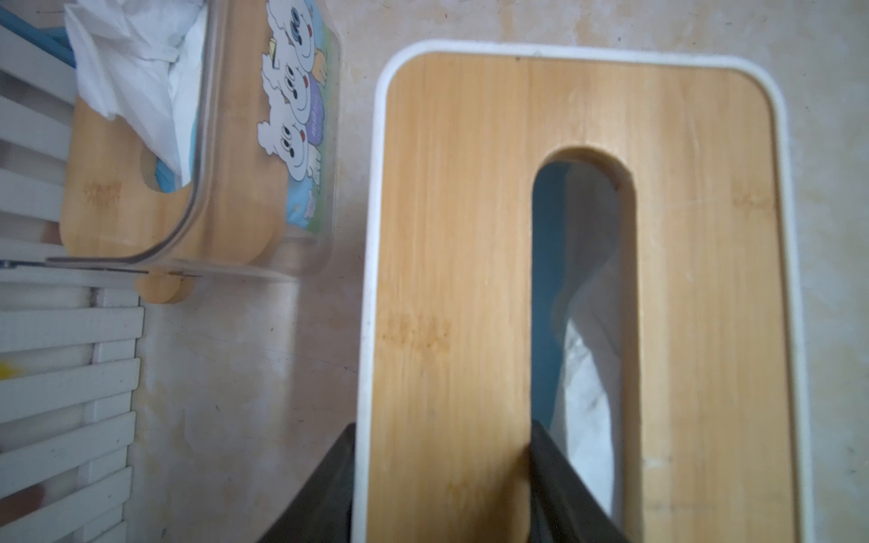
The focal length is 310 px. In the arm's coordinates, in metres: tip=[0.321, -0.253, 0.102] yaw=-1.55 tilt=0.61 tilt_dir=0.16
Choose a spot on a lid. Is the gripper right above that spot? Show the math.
Lid: at (451, 236)
Where the gripper would land: (439, 441)
Gap right in the picture ≈ 0.005 m
Gap up in the picture ≈ 0.057 m
Picture right, in the arm's axes = (cos(yaw), sin(yaw)) = (cos(-1.55), sin(-1.55)) = (0.021, -1.000)
Picture up, in the arm's axes = (-sin(yaw), cos(yaw)) = (1.000, 0.021)
Move = gap right × picture right + gap up × picture up = 0.005 × (0.021, -1.000) + 0.057 × (1.000, 0.021) = (0.057, -0.004) m
New position = tip + move = (0.321, -0.253) + (0.057, -0.004) = (0.378, -0.257) m
Length of the move = √(0.057² + (-0.004)²) = 0.057 m
Lined up (within 0.02 m)? 0.057 ≥ 0.02, so no
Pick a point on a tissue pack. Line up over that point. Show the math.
Tissue pack: at (587, 376)
Where the gripper would land: (439, 441)
Gap right in the picture ≈ 0.043 m
Gap up in the picture ≈ 0.020 m
Picture right, in the arm's axes = (cos(yaw), sin(yaw)) = (cos(-1.55), sin(-1.55)) = (0.021, -1.000)
Picture up, in the arm's axes = (-sin(yaw), cos(yaw)) = (1.000, 0.021)
Move = gap right × picture right + gap up × picture up = 0.043 × (0.021, -1.000) + 0.020 × (1.000, 0.021) = (0.021, -0.043) m
New position = tip + move = (0.321, -0.253) + (0.021, -0.043) = (0.342, -0.296) m
Length of the move = √(0.021² + (-0.043)²) = 0.048 m
Lined up already (within 0.02 m)? 0.048 ≥ 0.02, so no
